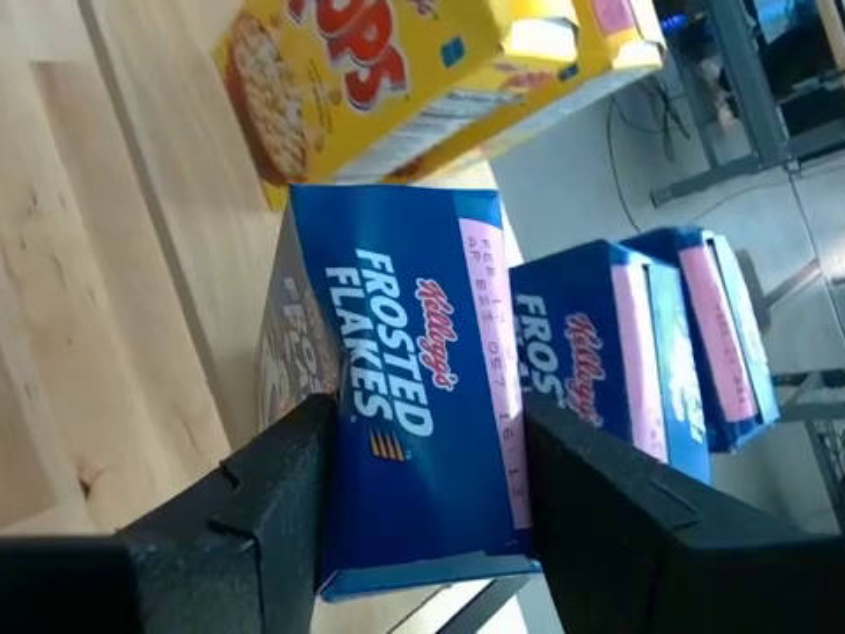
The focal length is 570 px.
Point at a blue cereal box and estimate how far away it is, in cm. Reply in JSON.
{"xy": [389, 310], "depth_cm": 9.7}
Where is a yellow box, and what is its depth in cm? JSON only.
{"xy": [620, 43], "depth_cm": 18.0}
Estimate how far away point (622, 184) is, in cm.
262.7
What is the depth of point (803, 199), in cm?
349.9
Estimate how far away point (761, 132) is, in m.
2.556
